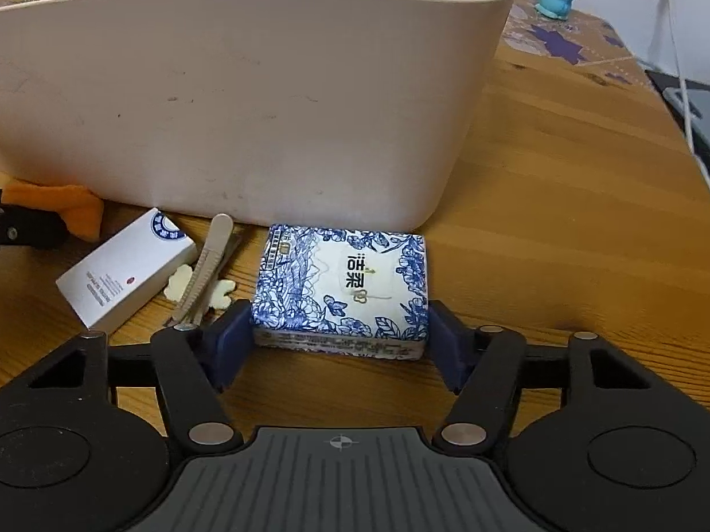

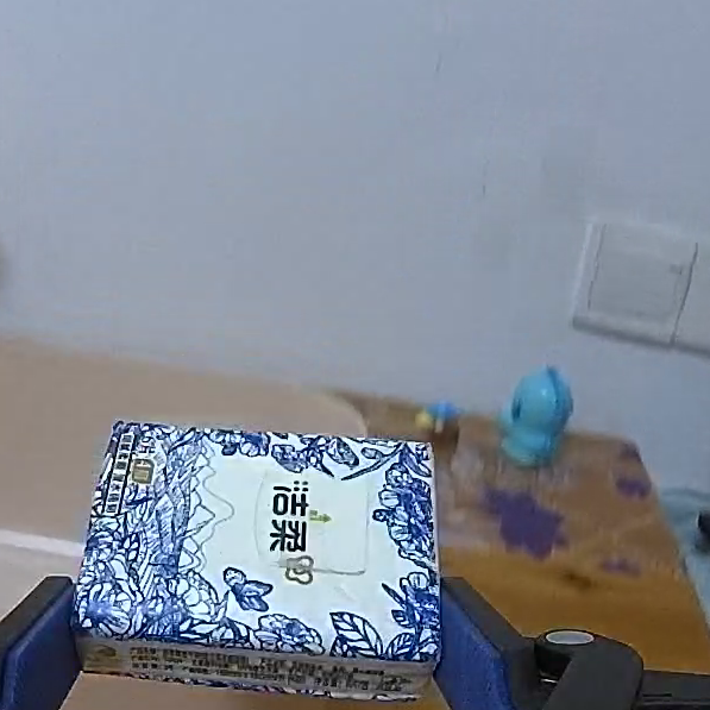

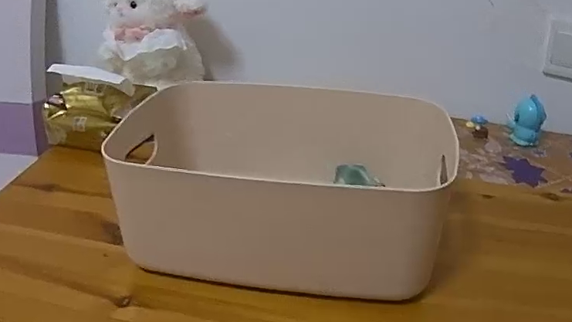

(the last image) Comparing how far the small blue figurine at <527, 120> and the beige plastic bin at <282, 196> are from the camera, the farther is the small blue figurine.
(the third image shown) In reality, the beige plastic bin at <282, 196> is 262mm wide.
